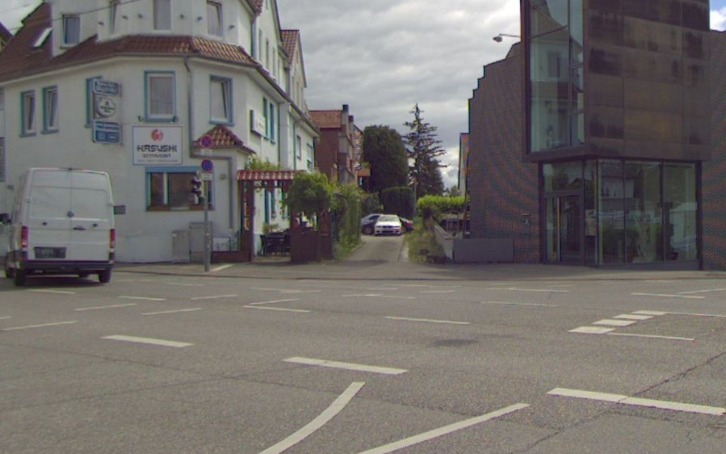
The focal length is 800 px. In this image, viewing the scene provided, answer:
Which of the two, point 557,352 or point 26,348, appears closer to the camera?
point 557,352

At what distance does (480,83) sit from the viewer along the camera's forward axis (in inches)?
1237

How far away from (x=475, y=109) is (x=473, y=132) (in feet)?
8.94

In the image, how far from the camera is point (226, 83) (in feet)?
104

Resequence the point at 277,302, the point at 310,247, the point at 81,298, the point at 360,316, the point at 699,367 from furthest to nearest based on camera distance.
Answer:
the point at 310,247, the point at 81,298, the point at 277,302, the point at 360,316, the point at 699,367

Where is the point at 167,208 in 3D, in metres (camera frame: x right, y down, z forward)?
(-7.06, -0.63, 30.48)

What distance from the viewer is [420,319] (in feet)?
34.9

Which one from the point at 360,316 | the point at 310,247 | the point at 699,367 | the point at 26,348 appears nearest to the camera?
the point at 699,367

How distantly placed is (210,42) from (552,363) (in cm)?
2596

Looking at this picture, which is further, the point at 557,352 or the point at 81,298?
the point at 81,298

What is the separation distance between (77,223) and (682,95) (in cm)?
2029

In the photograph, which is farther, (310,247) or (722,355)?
(310,247)

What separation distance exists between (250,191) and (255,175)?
11.5 ft

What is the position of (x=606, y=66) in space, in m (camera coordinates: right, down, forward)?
(8.02, -5.07, 25.43)

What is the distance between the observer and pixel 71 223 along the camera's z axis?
1815cm

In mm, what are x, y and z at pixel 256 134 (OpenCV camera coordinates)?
(-4469, -3828, 35169)

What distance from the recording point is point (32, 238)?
58.6 feet

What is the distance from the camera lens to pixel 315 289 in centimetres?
1461

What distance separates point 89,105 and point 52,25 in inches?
155

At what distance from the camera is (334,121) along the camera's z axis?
71.4 metres

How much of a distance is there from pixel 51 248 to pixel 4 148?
66.1 feet

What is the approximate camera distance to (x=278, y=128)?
39728mm

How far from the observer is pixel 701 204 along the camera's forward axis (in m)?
28.5
